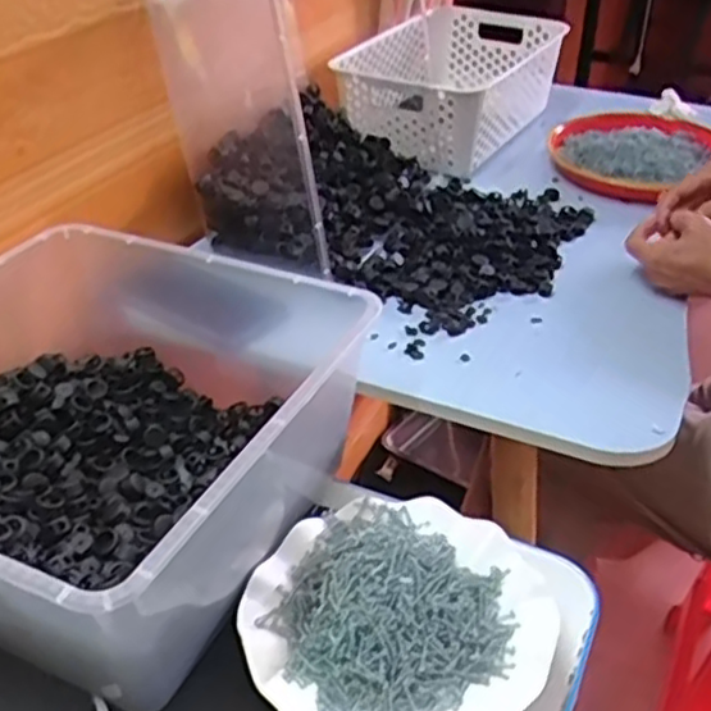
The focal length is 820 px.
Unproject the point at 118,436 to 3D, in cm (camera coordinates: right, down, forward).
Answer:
(-18.3, 6.2, 63.4)

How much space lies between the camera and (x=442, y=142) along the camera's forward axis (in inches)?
38.07

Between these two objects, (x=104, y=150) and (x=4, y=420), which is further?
(x=104, y=150)

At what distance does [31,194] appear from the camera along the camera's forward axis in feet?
2.145

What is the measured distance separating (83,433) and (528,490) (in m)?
0.371

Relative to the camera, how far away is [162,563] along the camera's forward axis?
0.382 meters

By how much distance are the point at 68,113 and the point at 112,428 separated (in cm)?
25.6

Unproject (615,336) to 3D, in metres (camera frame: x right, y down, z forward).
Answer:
(0.223, -0.016, 0.698)

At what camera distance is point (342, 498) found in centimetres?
62.1

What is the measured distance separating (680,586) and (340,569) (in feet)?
3.483

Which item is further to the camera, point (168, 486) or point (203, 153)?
point (203, 153)

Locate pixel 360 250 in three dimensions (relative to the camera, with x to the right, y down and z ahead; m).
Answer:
(0.005, -0.103, 0.806)

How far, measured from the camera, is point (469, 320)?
2.353ft

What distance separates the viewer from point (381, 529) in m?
0.539

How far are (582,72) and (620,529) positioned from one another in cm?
147.3

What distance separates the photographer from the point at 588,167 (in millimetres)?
963

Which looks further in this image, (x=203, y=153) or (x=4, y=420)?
(x=203, y=153)

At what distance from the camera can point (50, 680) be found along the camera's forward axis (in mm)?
489

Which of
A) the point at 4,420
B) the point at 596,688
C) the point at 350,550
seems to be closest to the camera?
the point at 350,550

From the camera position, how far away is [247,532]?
0.530 metres

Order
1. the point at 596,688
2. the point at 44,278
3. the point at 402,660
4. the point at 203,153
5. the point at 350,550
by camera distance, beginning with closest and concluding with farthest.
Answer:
the point at 402,660
the point at 350,550
the point at 44,278
the point at 203,153
the point at 596,688

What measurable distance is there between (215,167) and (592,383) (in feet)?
1.332

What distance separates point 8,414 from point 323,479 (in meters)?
0.237
